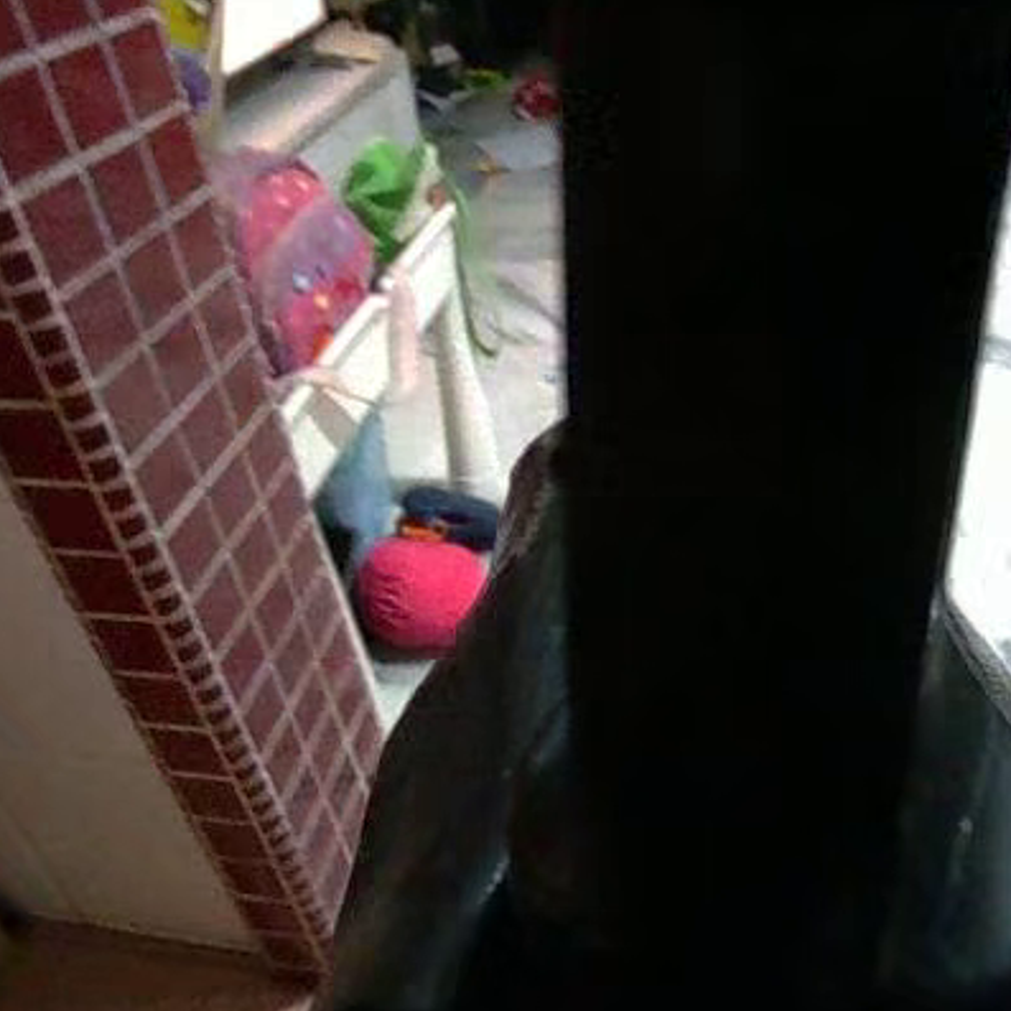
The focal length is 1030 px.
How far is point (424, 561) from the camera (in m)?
1.132
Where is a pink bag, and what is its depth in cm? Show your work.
Position in the image: (304, 245)
Edges: (276, 157), (331, 340)
Span in pixels = sqrt((331 - 276)**2 + (340 - 157)**2) = 191 px
Physical span ~ 17.4 cm
Depth = focal length * physical span / span in pixels = 1030 * 17.4 / 191 = 93.8 cm
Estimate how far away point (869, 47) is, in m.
0.046
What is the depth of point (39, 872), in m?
0.859
